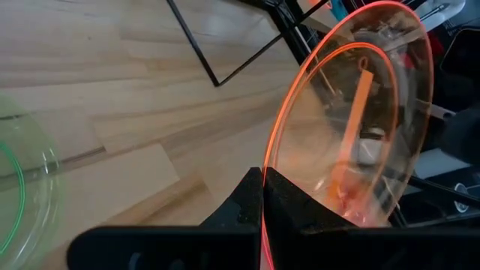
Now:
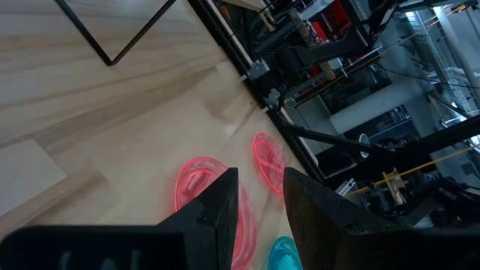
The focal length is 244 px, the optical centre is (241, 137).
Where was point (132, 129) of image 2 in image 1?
[229, 145]
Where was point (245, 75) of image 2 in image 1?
[328, 105]
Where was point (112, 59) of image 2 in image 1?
[219, 81]
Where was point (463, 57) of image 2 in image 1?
out of view
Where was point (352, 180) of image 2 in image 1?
hidden
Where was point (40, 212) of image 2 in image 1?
[159, 207]
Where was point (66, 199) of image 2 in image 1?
[177, 200]
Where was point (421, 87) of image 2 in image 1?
out of view
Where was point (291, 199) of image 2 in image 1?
on the gripper
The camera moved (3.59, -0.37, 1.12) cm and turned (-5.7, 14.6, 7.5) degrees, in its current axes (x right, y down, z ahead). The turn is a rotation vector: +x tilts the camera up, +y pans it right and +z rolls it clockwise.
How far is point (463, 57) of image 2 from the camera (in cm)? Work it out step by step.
In image 1: out of view, so can't triangulate
Depth ≈ 341.4 cm
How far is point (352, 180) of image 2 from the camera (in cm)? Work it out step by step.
In image 1: hidden, so can't triangulate
Depth ≈ 71.8 cm
